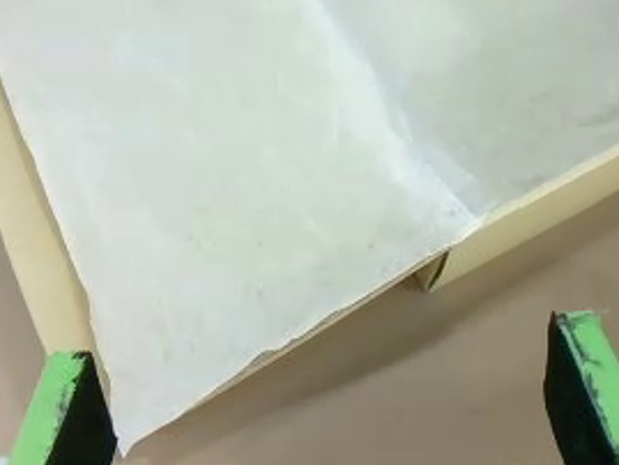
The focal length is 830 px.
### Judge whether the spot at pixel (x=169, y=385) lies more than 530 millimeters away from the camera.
no

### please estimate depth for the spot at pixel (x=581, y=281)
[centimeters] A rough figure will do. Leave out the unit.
47

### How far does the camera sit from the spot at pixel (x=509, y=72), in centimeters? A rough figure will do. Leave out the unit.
50

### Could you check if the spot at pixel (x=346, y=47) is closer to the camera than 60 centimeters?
yes

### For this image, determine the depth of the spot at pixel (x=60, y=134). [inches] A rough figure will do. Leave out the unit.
19

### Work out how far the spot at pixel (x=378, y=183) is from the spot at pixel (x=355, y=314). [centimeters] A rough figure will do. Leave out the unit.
12

